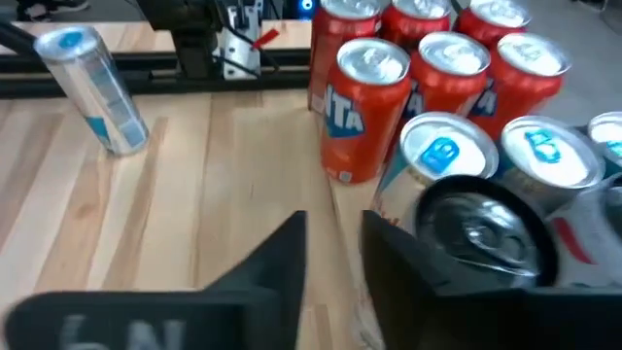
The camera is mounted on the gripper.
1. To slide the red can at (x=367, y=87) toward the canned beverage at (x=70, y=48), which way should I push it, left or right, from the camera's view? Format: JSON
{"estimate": "left"}
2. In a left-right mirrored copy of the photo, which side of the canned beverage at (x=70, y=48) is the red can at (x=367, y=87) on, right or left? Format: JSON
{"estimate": "left"}
